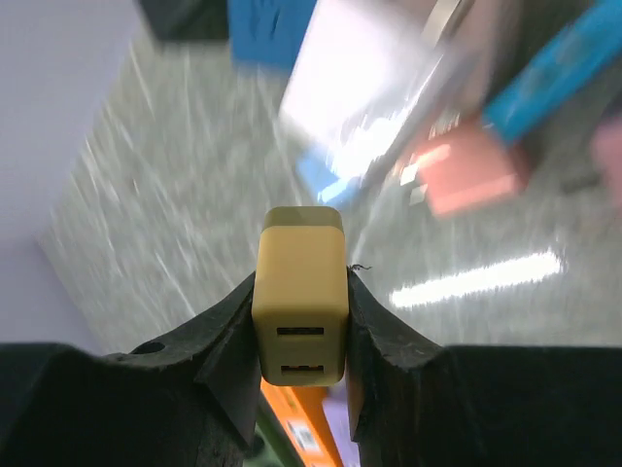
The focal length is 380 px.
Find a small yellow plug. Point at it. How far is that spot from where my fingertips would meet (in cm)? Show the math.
Where the fingertips would meet: at (305, 279), depth ≈ 14.9 cm
Small yellow plug: at (299, 282), depth ≈ 10.5 cm
Ahead = object depth - fingertip depth = 10.5 - 14.9 = -4.4 cm
Right of the fingertips ≈ 0.0 cm
Down from the fingertips ≈ -0.4 cm
Total distance = √(ahead² + right² + down²) = √((-4.4)² + 0.0² + (-0.4)²) = 4.4 cm
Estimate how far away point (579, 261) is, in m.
0.190
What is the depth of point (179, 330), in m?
0.088
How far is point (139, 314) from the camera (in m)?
0.573
